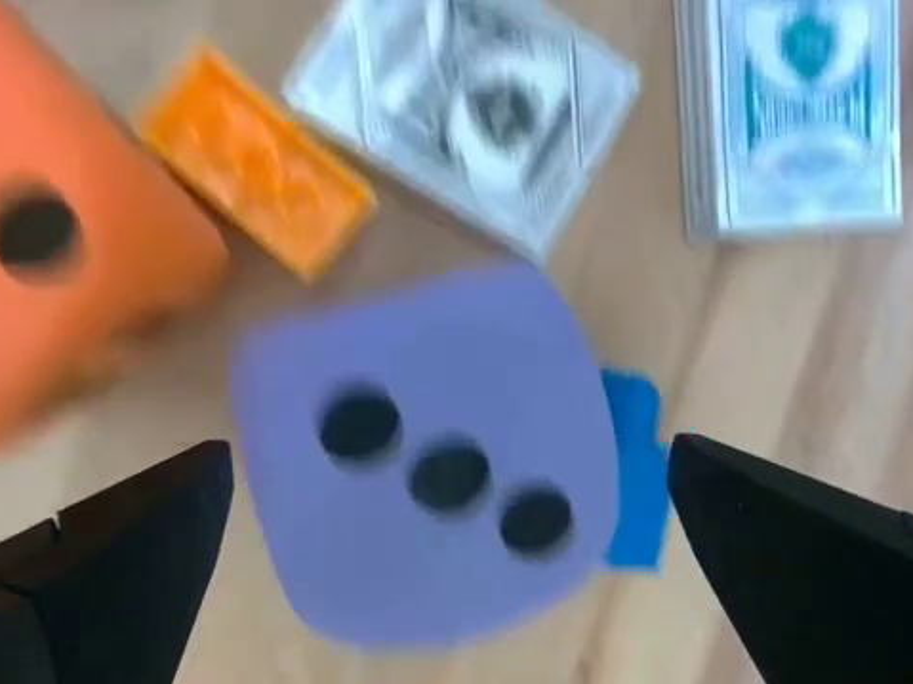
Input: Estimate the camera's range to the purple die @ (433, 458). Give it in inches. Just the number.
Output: 5.0
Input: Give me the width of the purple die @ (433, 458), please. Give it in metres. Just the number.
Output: 0.075
